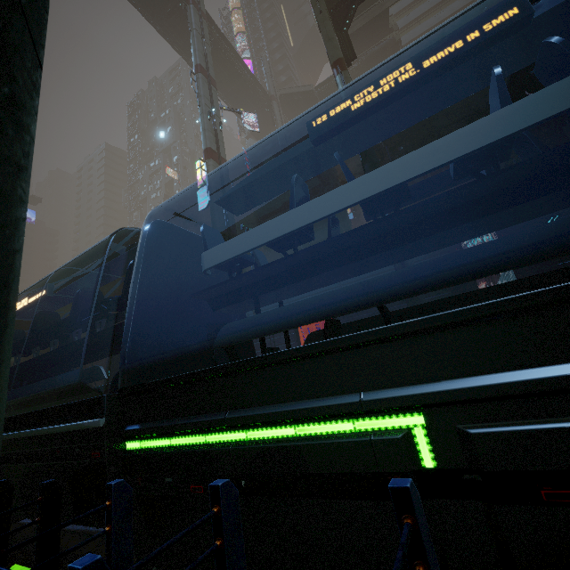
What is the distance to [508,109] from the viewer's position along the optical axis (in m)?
2.17

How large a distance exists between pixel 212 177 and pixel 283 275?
19.5 metres

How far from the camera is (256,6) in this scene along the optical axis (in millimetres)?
56812

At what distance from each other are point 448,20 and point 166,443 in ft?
180

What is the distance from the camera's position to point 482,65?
3303 mm

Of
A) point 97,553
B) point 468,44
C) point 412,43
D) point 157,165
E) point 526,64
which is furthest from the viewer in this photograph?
point 157,165

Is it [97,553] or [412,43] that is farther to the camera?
[412,43]

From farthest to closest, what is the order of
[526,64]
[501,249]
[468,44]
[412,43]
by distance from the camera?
[412,43]
[526,64]
[468,44]
[501,249]

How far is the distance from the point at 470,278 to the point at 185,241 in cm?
441

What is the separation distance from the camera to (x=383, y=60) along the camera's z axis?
37.1m

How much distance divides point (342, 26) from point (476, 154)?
2273 cm

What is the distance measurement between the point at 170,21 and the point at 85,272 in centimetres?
3952

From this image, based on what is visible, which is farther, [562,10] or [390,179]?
[562,10]

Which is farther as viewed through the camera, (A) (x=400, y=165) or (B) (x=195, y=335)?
(B) (x=195, y=335)

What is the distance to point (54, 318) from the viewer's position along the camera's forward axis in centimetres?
655

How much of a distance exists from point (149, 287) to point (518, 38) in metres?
5.36

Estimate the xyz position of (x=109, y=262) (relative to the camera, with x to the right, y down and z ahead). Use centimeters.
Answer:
(-381, -49, 618)

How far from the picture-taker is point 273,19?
57156mm

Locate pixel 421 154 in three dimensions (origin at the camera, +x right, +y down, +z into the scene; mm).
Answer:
(1167, -1114, 2434)

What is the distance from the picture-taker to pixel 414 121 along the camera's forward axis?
12.9 ft

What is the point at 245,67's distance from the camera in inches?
1517

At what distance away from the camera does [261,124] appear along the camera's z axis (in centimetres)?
4666

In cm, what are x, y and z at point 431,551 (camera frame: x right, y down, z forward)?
(69, 126, 134)
